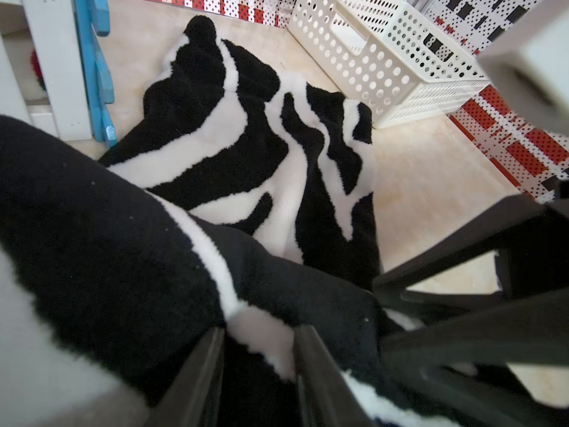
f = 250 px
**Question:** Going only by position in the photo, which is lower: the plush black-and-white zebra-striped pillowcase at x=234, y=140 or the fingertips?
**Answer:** In the photo, the fingertips appear lower than the plush black-and-white zebra-striped pillowcase at x=234, y=140.

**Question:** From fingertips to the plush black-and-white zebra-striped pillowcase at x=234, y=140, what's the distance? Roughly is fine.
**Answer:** Around 17 cm to the plush black-and-white zebra-striped pillowcase at x=234, y=140.

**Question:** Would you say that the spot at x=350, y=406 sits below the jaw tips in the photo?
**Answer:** Yes.

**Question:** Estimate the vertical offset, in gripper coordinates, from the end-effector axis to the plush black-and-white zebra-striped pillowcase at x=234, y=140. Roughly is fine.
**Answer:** The gripper's vertical error to the plush black-and-white zebra-striped pillowcase at x=234, y=140, expressed in its own frame, is 3 cm up.

